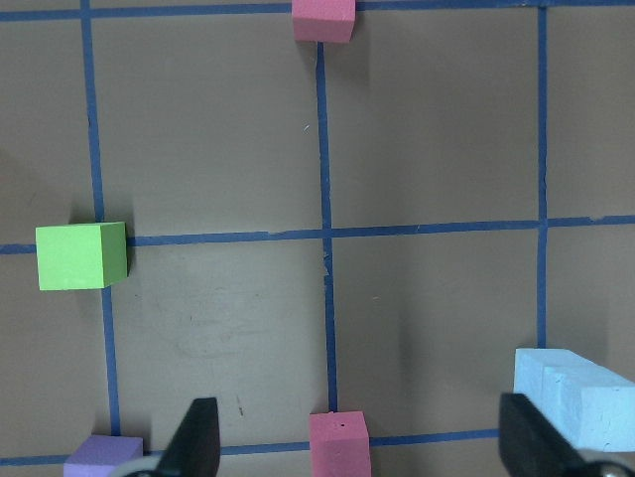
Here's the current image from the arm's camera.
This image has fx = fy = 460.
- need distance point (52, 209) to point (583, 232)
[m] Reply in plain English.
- Taking depth into account, point (52, 209) and point (583, 232) are 0.584 metres apart.
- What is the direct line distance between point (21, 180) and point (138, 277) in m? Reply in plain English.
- From point (21, 180) to point (138, 277) it is 0.159 metres.
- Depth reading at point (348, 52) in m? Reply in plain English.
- The z-distance from the camera to point (348, 52) is 0.492 metres.
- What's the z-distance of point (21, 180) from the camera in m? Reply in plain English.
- In camera coordinates, point (21, 180) has a depth of 0.488 metres.
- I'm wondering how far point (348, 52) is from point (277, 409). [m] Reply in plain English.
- The actual distance between point (277, 409) and point (348, 52) is close to 0.400 metres.
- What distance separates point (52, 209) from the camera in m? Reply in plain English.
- The range from the camera to point (52, 209) is 0.491 metres.
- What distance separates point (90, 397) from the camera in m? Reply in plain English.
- The depth of point (90, 397) is 0.508 metres.
